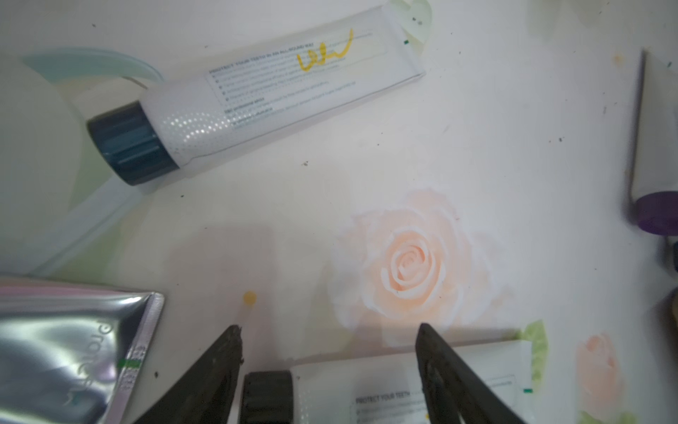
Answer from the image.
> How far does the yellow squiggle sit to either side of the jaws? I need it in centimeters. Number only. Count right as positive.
-0.4
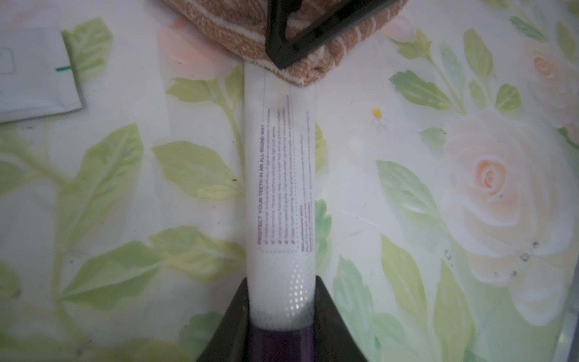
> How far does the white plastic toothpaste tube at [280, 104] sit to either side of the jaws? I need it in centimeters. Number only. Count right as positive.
-0.3
